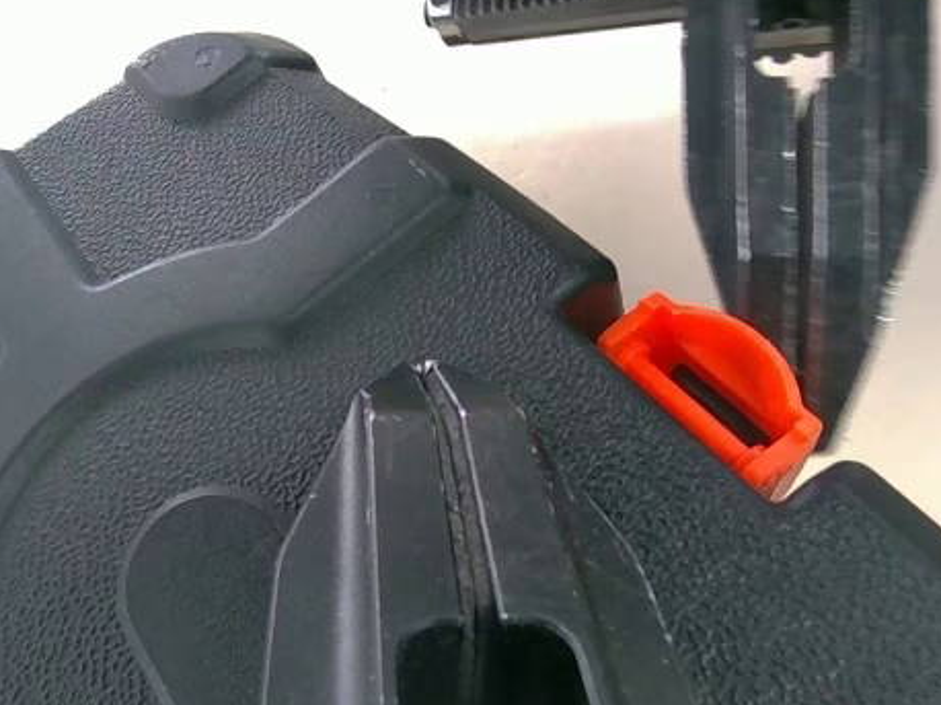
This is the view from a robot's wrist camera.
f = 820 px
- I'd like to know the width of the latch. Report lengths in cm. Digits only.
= 1.6
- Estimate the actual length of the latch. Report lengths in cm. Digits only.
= 2.9
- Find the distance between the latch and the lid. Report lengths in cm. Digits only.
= 9.1
